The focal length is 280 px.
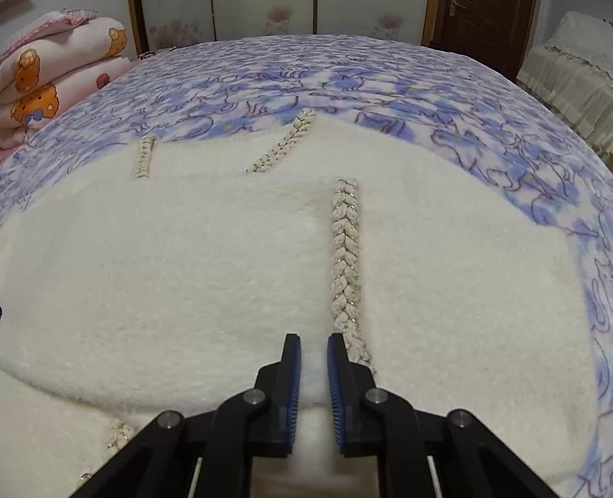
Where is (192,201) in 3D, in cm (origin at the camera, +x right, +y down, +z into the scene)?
(-8.3, -3.6, 19.0)

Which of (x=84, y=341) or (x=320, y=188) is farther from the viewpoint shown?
(x=320, y=188)

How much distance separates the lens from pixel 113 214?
18.4cm

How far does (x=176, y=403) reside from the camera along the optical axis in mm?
100

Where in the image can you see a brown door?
(481, 2)

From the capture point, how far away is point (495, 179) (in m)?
0.227

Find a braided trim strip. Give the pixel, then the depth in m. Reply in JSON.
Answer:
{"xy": [347, 266], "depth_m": 0.146}

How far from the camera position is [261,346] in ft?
0.399

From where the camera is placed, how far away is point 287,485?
0.280 feet

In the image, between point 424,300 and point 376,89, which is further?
point 376,89

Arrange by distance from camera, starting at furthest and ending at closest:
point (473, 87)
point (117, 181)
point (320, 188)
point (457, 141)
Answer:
1. point (473, 87)
2. point (457, 141)
3. point (117, 181)
4. point (320, 188)

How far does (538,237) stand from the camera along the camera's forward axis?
163mm

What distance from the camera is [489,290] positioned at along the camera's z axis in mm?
138

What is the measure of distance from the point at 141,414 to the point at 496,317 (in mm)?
193

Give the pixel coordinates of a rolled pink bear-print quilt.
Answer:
[53,84]

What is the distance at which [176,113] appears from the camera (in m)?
0.349

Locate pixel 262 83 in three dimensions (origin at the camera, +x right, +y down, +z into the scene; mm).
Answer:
(-74, -279, 405)

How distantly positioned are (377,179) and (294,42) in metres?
0.942

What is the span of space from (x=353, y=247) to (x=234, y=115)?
0.252 meters

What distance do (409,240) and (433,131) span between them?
180mm
